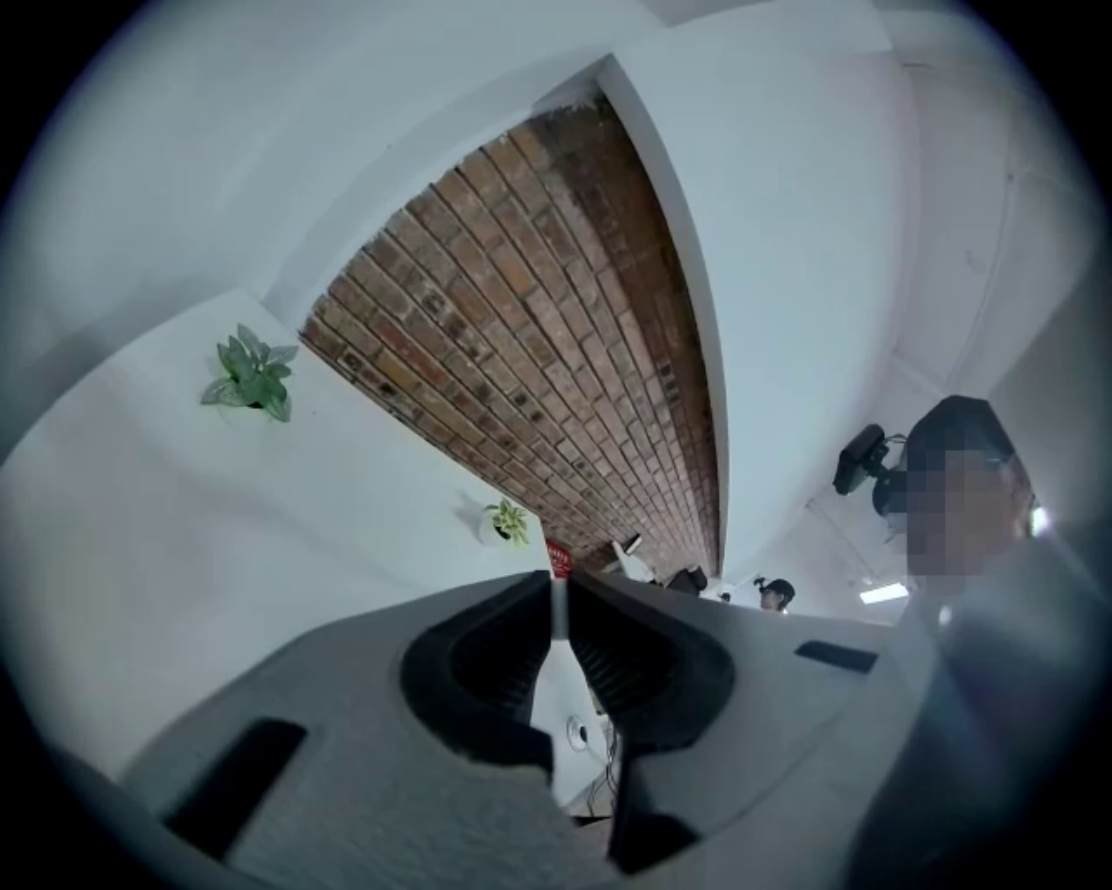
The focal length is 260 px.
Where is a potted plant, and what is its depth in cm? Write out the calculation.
Location: (504, 524)
Edges: (482, 522), (525, 522)
Size in pixels = 525 − 482 = 43 px
Physical size ≈ 7.5 cm
Distance = focal length × physical size / size in pixels = 260 × 7.5 / 43 = 45.3 cm
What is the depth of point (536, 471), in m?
0.903
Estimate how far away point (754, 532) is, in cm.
218.4
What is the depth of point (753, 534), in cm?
221.5
